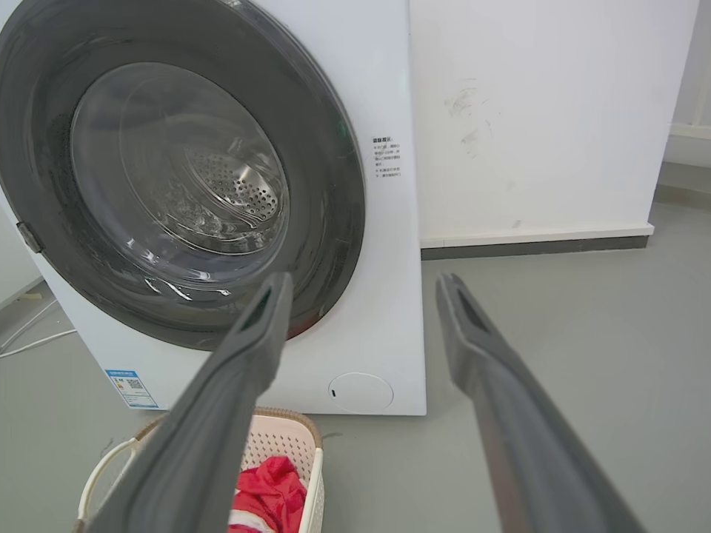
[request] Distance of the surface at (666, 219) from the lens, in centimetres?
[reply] 120.1 cm
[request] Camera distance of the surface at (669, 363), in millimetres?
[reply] 723 mm
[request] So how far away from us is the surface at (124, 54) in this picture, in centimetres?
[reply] 38.9 cm
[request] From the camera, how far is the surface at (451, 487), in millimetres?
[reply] 584 mm
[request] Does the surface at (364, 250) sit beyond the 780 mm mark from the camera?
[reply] No
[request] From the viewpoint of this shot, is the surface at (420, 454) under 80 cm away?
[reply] Yes
